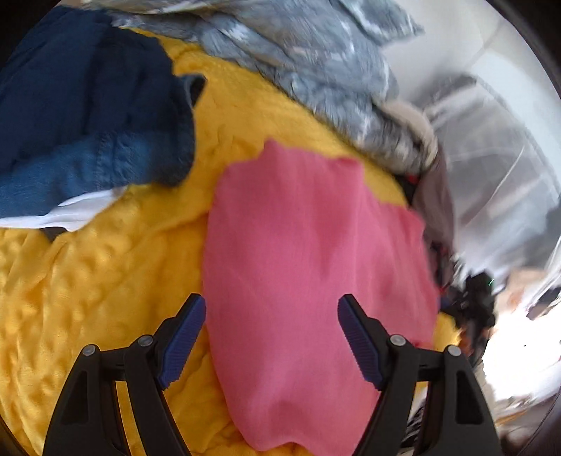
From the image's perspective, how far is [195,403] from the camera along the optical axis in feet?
0.32

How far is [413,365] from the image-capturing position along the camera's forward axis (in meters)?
0.05

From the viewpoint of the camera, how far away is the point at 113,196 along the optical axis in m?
0.12

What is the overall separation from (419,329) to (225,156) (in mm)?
319

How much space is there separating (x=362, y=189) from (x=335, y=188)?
0.04m

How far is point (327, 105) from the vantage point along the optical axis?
38.1 cm

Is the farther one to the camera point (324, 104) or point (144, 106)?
point (324, 104)

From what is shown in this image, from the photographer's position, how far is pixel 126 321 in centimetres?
10.0

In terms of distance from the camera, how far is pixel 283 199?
0.14 meters

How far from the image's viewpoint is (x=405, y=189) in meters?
0.61

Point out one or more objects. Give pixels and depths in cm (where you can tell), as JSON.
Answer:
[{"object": "dimpled yellow plush blanket", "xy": [105, 281], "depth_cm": 10.5}, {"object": "soft pink knit garment", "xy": [316, 281]}]

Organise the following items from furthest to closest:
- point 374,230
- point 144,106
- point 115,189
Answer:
1. point 374,230
2. point 115,189
3. point 144,106

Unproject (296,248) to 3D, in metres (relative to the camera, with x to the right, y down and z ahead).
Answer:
(0.015, 0.006, 0.134)

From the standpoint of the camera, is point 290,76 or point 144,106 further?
point 290,76

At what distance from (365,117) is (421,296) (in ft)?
1.28

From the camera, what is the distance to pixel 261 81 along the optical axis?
363 millimetres

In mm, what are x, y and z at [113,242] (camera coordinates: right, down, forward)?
(-110, 3, 117)

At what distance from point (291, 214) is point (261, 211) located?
0.02m
